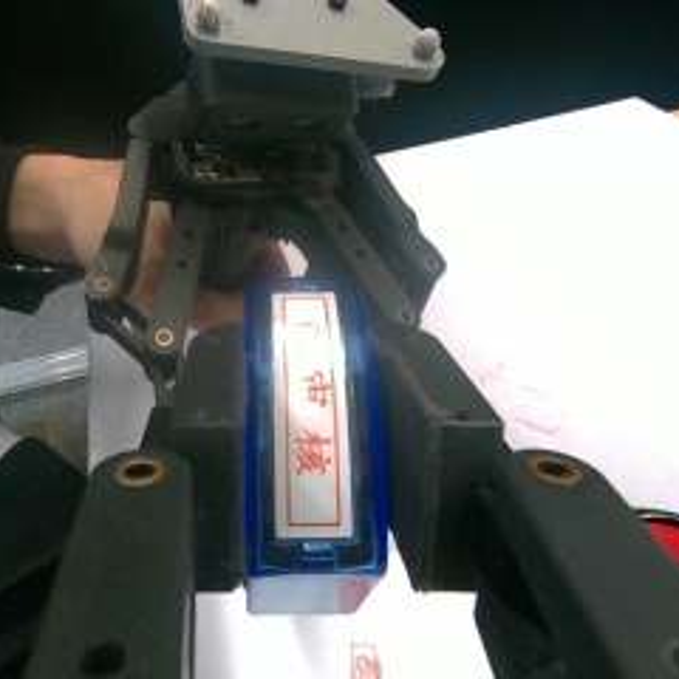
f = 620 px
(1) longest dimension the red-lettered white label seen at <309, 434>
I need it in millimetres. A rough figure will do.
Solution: About 37 mm.
